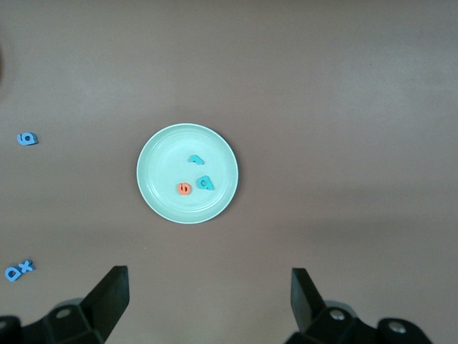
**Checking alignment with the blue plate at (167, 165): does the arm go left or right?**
Left

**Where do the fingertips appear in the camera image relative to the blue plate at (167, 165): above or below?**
Below

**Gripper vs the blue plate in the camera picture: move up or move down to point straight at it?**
Up

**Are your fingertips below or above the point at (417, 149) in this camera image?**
Below

